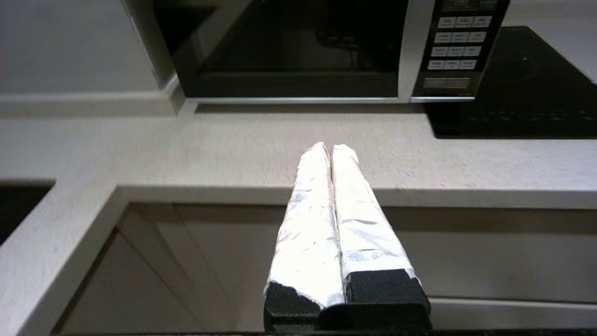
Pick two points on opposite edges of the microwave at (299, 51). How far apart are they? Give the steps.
True span ≈ 49.1 cm
Edge pixels: (169, 51), (490, 51)
Span in pixels = 490 - 169 = 321 px
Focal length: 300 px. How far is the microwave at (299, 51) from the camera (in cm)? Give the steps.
Depth = focal length × true span / span in pixels = 300 × 49.1 / 321 = 45.9 cm
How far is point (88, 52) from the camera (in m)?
0.52
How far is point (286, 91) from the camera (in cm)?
51.7
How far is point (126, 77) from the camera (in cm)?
53.0
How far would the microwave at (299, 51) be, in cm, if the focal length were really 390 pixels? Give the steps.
Depth = focal length × true span / span in pixels = 390 × 49.1 / 321 = 59.7 cm
